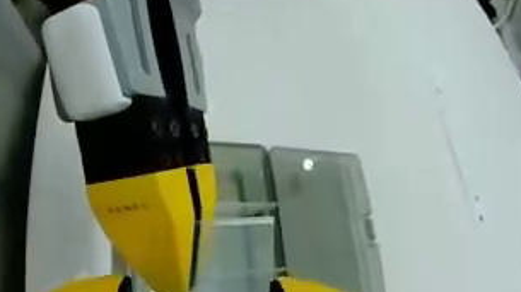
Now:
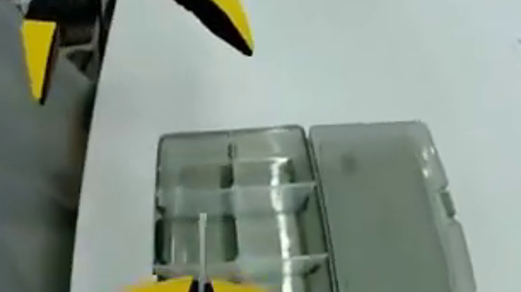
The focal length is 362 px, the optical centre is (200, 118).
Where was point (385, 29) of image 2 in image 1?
[328, 55]
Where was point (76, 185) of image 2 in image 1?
[23, 170]
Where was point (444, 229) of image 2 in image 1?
[365, 250]
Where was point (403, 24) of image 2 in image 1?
[344, 54]
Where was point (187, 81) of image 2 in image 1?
hidden
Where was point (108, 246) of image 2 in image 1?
[63, 242]
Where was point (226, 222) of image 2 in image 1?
hidden
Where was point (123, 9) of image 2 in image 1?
out of view
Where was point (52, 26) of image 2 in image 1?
moved
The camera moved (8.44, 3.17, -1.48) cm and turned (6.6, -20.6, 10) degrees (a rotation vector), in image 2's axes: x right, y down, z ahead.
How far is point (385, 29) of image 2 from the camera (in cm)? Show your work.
In image 1: (328, 55)
Lens distortion: too large to triangulate
Depth by eye ≈ 40.3 cm
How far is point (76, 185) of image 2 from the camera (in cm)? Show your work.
In image 1: (23, 170)
Lens distortion: too large to triangulate
Depth by eye ≈ 34.2 cm
